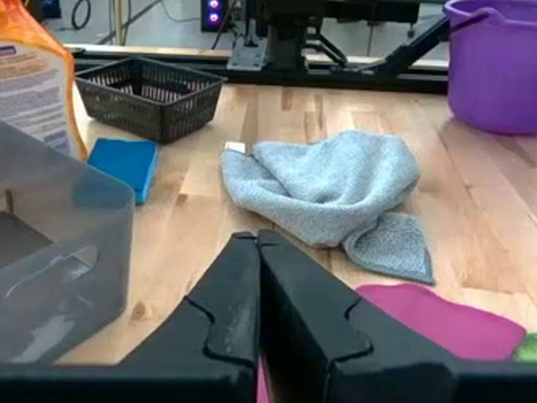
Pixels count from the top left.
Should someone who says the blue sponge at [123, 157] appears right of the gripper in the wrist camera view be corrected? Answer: yes
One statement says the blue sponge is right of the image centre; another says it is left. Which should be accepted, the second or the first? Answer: the second
